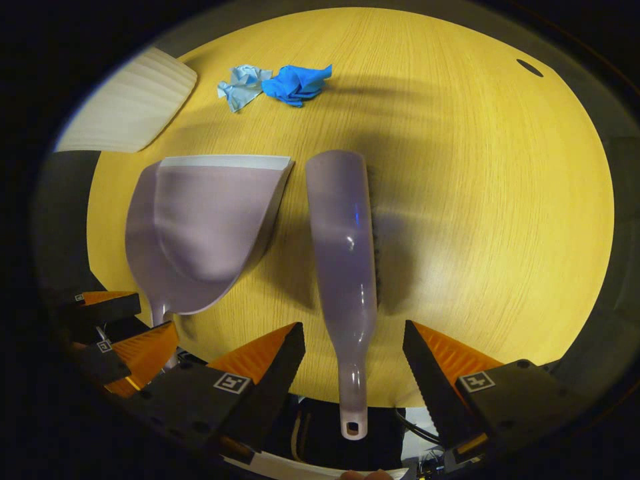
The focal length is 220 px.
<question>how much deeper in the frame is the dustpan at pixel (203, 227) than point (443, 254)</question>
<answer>5.4 centimetres</answer>
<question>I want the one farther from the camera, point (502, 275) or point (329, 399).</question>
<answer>point (329, 399)</answer>
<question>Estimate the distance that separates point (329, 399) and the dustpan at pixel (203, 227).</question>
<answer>27.1 centimetres</answer>
